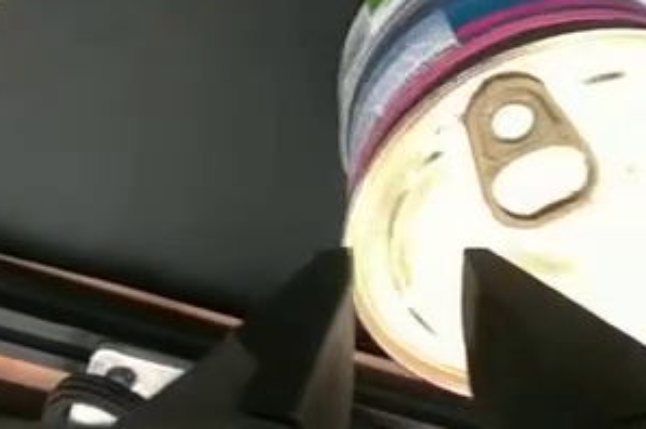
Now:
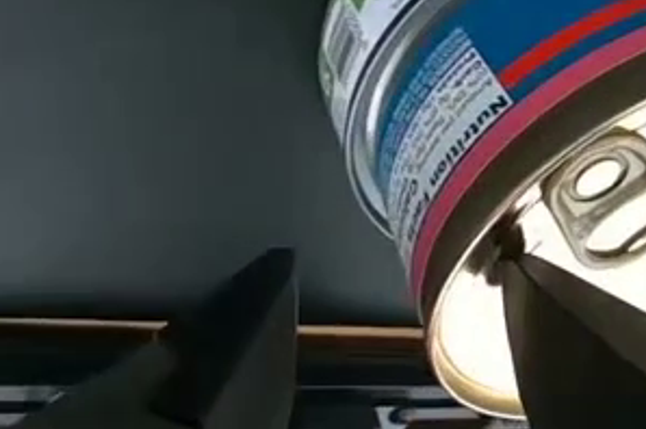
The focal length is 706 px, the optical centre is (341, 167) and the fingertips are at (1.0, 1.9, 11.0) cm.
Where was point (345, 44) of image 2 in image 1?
[358, 44]
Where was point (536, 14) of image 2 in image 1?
out of view
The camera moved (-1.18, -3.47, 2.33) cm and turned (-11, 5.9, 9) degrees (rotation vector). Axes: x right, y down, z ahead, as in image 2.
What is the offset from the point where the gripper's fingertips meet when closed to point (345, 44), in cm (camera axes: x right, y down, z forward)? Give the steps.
Match in image 1: (358, 44)
Lens distortion: small
Without the rotation = (358, 44) rotated by (11, -5.9, -9) degrees = (252, -98)
Disparity in y = -98 - 44 = -142 px
Pixels from centre = -98 - 167 = -265 px
Depth = (focal length * move down - pixels from centre * move ahead) / disparity = (706 * (-3.47) - (-265) * 2.33) / (-142) = (-2449.82 - (-617.45)) / (-142) = -1832.37 / (-142) = 12.9 cm
Right of the camera = (x - centre x) * depth / focal length = (345 - 341) * 12.9 / 706 = 0.1 cm
Down from the camera = (y - centre y) * depth / focal length = (44 - 167) * 12.9 / 706 = -2.2 cm
Offset = (right, down, depth) - fingertips = (0.1, -2.2, 12.9) - (1.0, 1.9, 11.0) = (-0.9, -4.1, 1.9) cm
If I closed now, would that point be between the fingertips? no
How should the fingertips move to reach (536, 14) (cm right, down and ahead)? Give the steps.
Match in image 1: out of view, so can't triangulate
Depth by eye ~ 10.6 cm
Right of the camera = (x - centre x) * depth / focal length = (536 - 341) * 10.6 / 706 = 2.9 cm
Down from the camera = (y - centre y) * depth / focal length = (14 - 167) * 10.6 / 706 = -2.3 cm
Offset = (right, down, depth) - fingertips = (2.9, -2.3, 10.6) - (1.0, 1.9, 11.0) = (1.9, -4.2, -0.4) cm
If I closed now, would that point be between the fingertips? no
